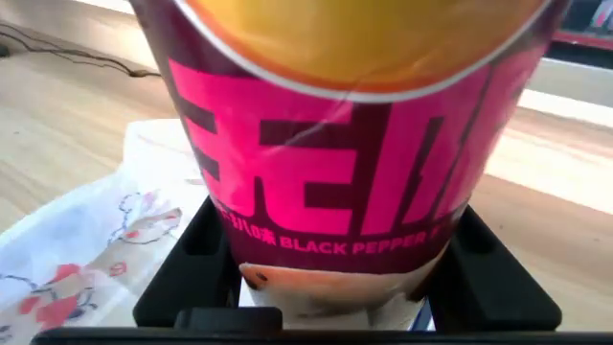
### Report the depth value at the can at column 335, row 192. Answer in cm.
5.4

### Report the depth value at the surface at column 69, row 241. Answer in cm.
28.6

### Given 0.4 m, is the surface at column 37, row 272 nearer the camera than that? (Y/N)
Y

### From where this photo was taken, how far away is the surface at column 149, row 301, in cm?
7.0

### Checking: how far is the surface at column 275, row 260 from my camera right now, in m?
0.070

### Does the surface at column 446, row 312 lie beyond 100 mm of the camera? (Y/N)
N

